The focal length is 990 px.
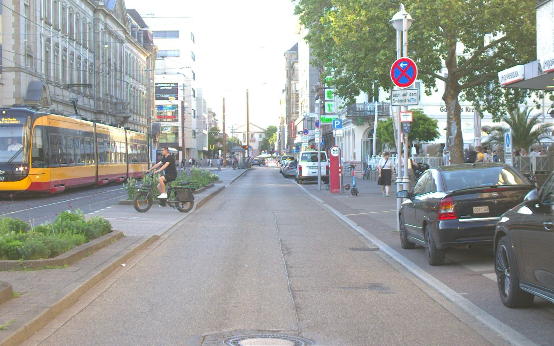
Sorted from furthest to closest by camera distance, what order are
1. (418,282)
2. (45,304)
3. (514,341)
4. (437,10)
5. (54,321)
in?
1. (437,10)
2. (418,282)
3. (45,304)
4. (54,321)
5. (514,341)

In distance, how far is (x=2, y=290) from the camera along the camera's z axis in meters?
9.72

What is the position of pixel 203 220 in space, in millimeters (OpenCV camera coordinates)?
(-1777, 1258, 24613)

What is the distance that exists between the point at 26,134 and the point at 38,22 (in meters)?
37.6

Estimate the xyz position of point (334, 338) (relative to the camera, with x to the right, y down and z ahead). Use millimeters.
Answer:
(512, 1450, 8548)

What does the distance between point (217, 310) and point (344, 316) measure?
1.33 metres

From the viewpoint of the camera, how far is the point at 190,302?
1058cm

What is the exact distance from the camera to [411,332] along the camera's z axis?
8.87 metres

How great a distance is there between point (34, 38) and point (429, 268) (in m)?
59.4

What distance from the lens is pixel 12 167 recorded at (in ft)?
118

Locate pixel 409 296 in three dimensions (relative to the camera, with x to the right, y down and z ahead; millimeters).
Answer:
(1537, 1448, 11335)

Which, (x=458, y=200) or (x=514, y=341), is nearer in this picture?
(x=514, y=341)

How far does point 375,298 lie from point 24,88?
60531 millimetres

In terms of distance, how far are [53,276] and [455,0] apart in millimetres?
25694

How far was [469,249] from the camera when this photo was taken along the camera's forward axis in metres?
13.7

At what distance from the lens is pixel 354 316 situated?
9.85 metres

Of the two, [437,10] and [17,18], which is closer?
[437,10]

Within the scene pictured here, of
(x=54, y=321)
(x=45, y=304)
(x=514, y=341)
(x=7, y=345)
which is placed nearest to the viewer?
(x=7, y=345)

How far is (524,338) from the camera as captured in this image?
27.8ft

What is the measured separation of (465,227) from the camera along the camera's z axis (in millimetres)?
13302

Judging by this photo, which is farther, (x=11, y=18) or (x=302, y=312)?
(x=11, y=18)

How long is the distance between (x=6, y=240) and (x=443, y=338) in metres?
6.52

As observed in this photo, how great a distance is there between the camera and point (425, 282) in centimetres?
1273
